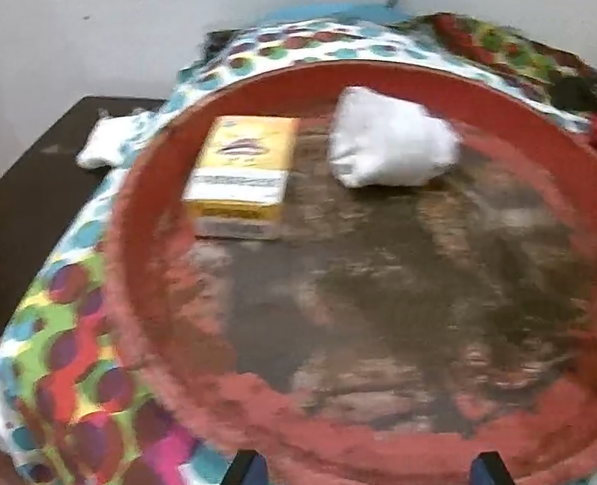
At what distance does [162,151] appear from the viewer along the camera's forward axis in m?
0.274

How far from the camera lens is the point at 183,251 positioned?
26.2cm

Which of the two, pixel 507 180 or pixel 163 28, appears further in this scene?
pixel 163 28

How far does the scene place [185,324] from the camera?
0.749 ft

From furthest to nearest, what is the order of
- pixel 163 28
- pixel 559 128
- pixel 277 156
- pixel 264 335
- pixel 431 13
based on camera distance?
pixel 163 28
pixel 431 13
pixel 559 128
pixel 277 156
pixel 264 335

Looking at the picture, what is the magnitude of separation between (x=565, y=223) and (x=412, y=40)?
24.7 cm

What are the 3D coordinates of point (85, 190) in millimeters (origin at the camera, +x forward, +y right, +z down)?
(534, -267, -74)

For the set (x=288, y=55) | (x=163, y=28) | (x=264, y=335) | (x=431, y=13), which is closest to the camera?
(x=264, y=335)

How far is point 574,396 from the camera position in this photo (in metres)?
0.196

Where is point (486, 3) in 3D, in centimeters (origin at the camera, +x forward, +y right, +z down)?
(42.4, 18.7, -27.1)

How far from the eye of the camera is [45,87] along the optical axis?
0.728m

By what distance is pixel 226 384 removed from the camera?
0.206 meters

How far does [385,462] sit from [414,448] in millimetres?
15

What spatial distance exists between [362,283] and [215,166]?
0.356 feet

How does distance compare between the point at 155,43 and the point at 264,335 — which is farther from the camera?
the point at 155,43

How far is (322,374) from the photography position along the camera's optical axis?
0.686ft

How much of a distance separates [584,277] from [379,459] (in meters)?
0.179

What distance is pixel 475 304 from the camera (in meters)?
0.236

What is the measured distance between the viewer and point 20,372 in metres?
0.212

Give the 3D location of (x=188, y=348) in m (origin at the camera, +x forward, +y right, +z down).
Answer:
(0.219, -0.055, 0.050)

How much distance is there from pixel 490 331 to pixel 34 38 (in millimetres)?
823

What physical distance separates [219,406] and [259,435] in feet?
0.077
